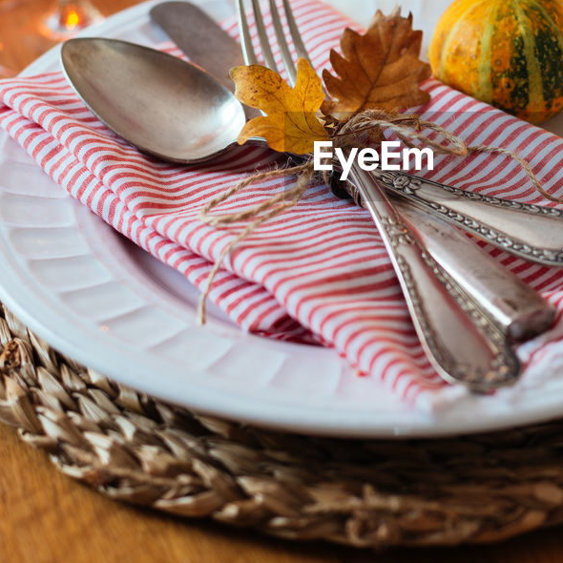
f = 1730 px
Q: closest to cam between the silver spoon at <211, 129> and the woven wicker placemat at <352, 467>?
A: the woven wicker placemat
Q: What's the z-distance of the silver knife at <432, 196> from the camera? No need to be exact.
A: 564 millimeters
